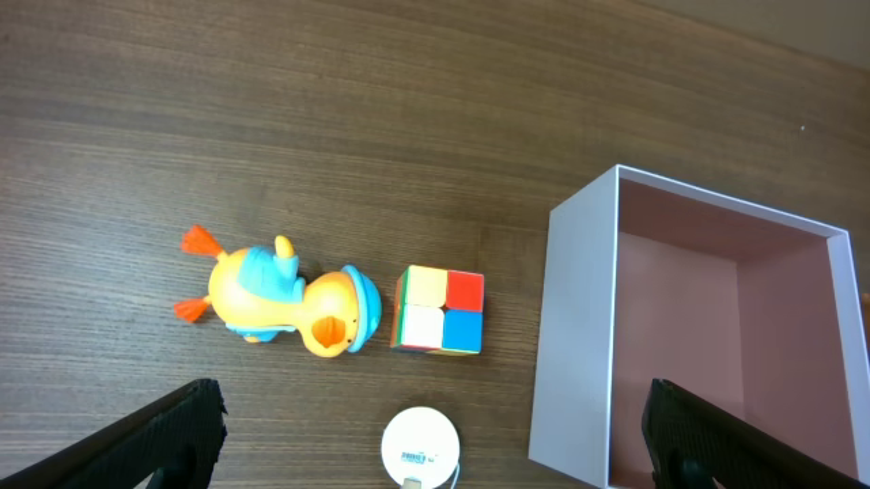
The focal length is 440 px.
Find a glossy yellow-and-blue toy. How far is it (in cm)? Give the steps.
Pixel: (264, 303)
Endpoints: (210, 277), (379, 312)
Apparent span = √((379 − 210)² + (312 − 277)²) = 173 px
Actual span ≈ 10.0 cm
Distance from the camera = focal length × actual span ÷ apparent span = 440 × 10.0 ÷ 173 = 25.4 cm
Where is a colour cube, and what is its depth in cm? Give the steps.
Pixel: (439, 294)
Endpoints: (435, 352), (444, 269)
Apparent span = √((444 − 435)² + (352 − 269)²) = 83 px
Actual span ≈ 5.1 cm
Distance from the camera = focal length × actual span ÷ apparent span = 440 × 5.1 ÷ 83 = 27.0 cm
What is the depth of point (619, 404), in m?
0.335
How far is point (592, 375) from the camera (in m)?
0.253
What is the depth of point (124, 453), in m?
0.067
